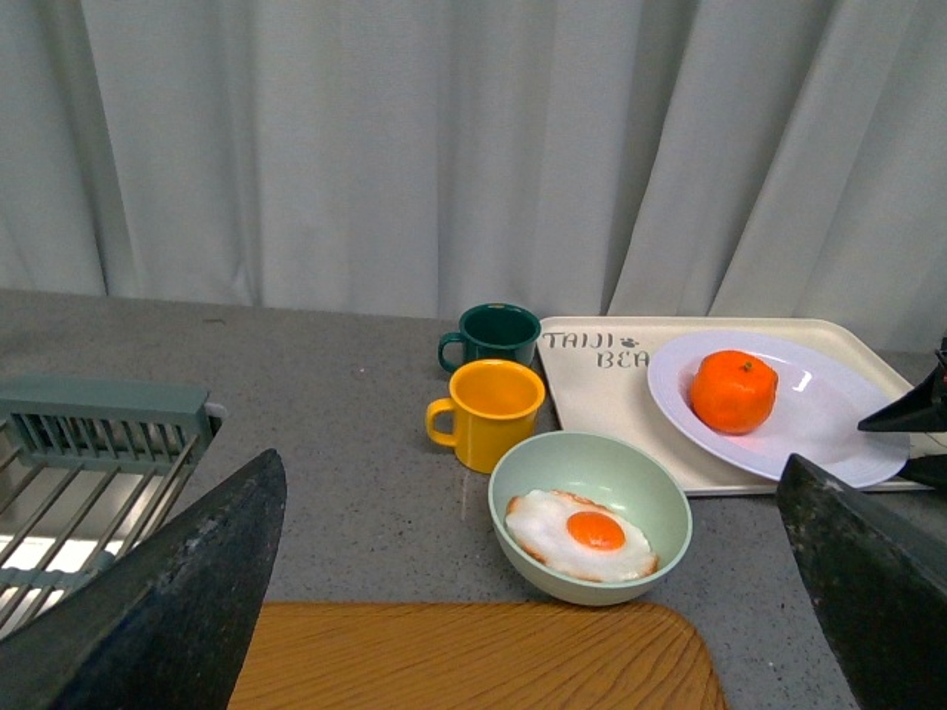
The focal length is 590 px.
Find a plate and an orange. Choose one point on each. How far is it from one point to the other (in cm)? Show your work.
Plate: pixel (823, 398), depth ≈ 59.8 cm
Orange: pixel (734, 385), depth ≈ 51.5 cm
Offset in the image plane ≈ 13.0 cm
Depth offset = 59.8 - 51.5 = 8.3 cm
Total distance = sqrt(offset in the image plane^2 + depth offset^2) = sqrt(13.0^2 + 8.3^2) = 15.4 cm
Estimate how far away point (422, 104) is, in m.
0.56
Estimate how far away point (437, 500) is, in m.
0.46
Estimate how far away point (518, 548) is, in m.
0.36
